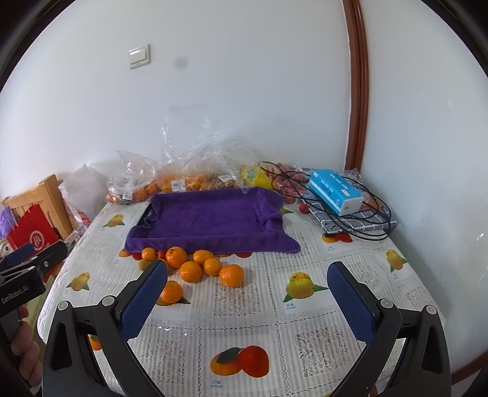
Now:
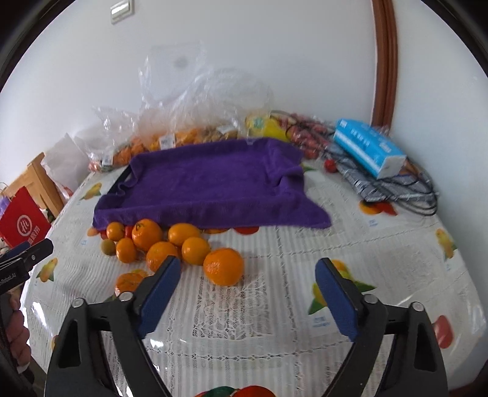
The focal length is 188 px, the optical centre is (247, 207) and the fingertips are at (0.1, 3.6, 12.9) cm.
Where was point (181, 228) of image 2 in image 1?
[202, 253]
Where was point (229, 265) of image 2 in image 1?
[236, 274]
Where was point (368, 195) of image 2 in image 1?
[329, 229]
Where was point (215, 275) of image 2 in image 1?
[227, 280]
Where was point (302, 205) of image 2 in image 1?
[280, 238]
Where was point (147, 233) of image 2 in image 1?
[179, 255]
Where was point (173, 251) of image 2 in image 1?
[198, 267]
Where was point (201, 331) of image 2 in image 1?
[219, 313]
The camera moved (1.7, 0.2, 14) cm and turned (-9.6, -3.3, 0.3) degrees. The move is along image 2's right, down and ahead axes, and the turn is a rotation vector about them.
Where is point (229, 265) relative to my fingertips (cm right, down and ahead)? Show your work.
Match in image 1: (236, 274)
Lens distortion: too large to triangulate
Estimated depth ≈ 17.9 cm
Right of the camera ≈ -1.8 cm
Down from the camera ≈ 5.7 cm
From the fingertips = (right, down, depth) - fingertips = (-1.8, 5.7, 17.9) - (0.1, 3.6, 12.9) = (-1.9, 2.1, 5.0) cm
Is that point where the fingertips would close? no
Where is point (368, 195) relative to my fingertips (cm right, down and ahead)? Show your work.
Match in image 1: (329, 229)
Lens distortion: too large to triangulate
Estimated depth ≈ 25.7 cm
Right of the camera ≈ 19.5 cm
Down from the camera ≈ -1.9 cm
From the fingertips = (right, down, depth) - fingertips = (19.5, -1.9, 25.7) - (0.1, 3.6, 12.9) = (19.4, -5.5, 12.8) cm
Is that point where the fingertips would close? no
